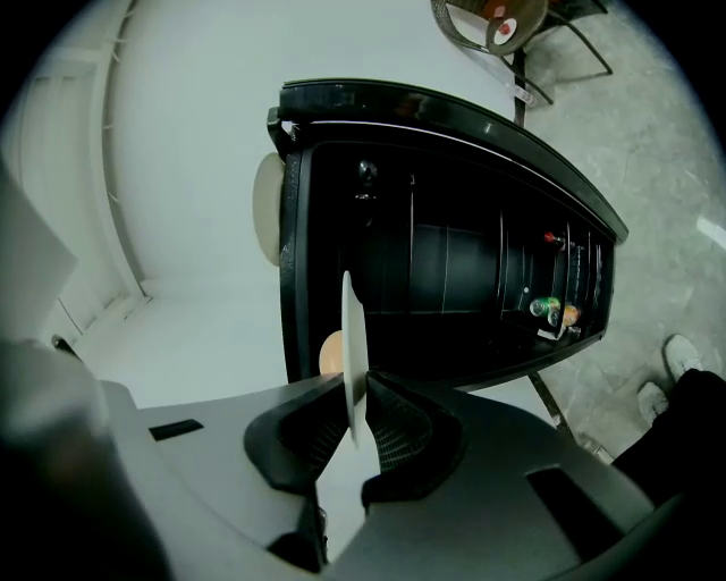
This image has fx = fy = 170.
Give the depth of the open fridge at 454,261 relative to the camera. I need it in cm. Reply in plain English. The estimated depth of the open fridge at 454,261 from the camera is 50.7 centimetres.
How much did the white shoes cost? The photo can't tell us that.
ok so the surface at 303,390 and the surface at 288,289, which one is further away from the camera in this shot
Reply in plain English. For the surface at 303,390 versus the surface at 288,289, the deeper object is the surface at 288,289.
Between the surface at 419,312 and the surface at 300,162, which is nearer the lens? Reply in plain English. Of the surface at 419,312 and the surface at 300,162, the one nearer the lens is the surface at 300,162.
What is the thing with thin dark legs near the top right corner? It looks like a chair or a similar piece of furniture with thin dark legs.
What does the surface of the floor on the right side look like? It is grey with a mottled, cloudy pattern and a slight shine.
